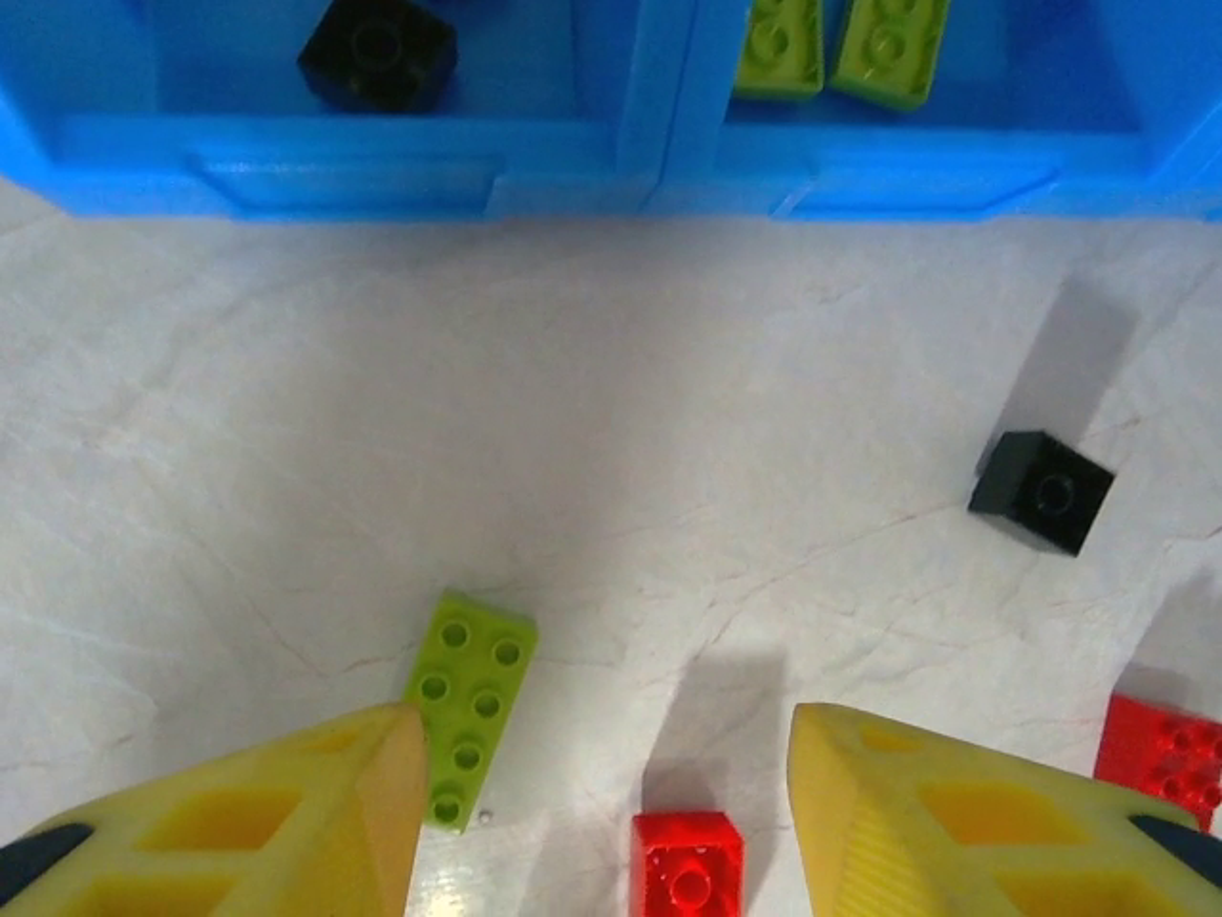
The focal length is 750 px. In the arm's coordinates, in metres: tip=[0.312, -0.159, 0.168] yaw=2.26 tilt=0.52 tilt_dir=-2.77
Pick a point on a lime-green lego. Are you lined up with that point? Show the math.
Lime-green lego: at (478, 648)
Where the gripper would land: (520, 588)
Offset right in the image ≈ -0.014 m
Offset up in the image ≈ -0.014 m
Image right, in the arm's axes = (cos(yaw), sin(yaw)) = (cos(2.26), sin(2.26)) = (-0.636, 0.772)
Image up, in the arm's axes = (-sin(yaw), cos(yaw)) = (-0.772, -0.636)
Move = offset right · image right + offset up · image up = -0.014 · (-0.636, 0.772) + (-0.014) · (-0.772, -0.636) = (0.020, -0.002) m
Target = tip + move = (0.312, -0.159) + (0.020, -0.002) = (0.332, -0.161) m
Length of the move = √(0.020² + (-0.002)²) = 0.02010 m
Lined up (within 0.02 m)? 0.02010 ≥ 0.02, so no
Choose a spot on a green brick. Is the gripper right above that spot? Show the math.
Green brick: at (783, 48)
Where the gripper would land: (520, 588)
Offset right in the image ≈ 0.082 m
Offset up in the image ≈ 0.171 m
Image right, in the arm's axes = (cos(yaw), sin(yaw)) = (cos(2.26), sin(2.26)) = (-0.636, 0.772)
Image up, in the arm's axes = (-sin(yaw), cos(yaw)) = (-0.772, -0.636)
Move = offset right · image right + offset up · image up = 0.082 · (-0.636, 0.772) + 0.171 · (-0.772, -0.636) = (-0.184, -0.045) m
Target = tip + move = (0.312, -0.159) + (-0.184, -0.045) = (0.128, -0.204) m
Length of the move = √((-0.184)² + (-0.045)²) = 0.189 m
Lined up (within 0.02 m)? 0.189 ≥ 0.02, so no
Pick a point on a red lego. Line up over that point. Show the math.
Red lego: at (684, 851)
Where the gripper would land: (520, 588)
Offset right in the image ≈ 0.048 m
Offset up in the image ≈ -0.078 m
Image right, in the arm's axes = (cos(yaw), sin(yaw)) = (cos(2.26), sin(2.26)) = (-0.636, 0.772)
Image up, in the arm's axes = (-sin(yaw), cos(yaw)) = (-0.772, -0.636)
Move = offset right · image right + offset up · image up = 0.048 · (-0.636, 0.772) + (-0.078) · (-0.772, -0.636) = (0.030, 0.087) m
Target = tip + move = (0.312, -0.159) + (0.030, 0.087) = (0.342, -0.072) m
Length of the move = √(0.030² + 0.087²) = 0.092 m
Already lined up (within 0.02 m)? 0.092 ≥ 0.02, so no
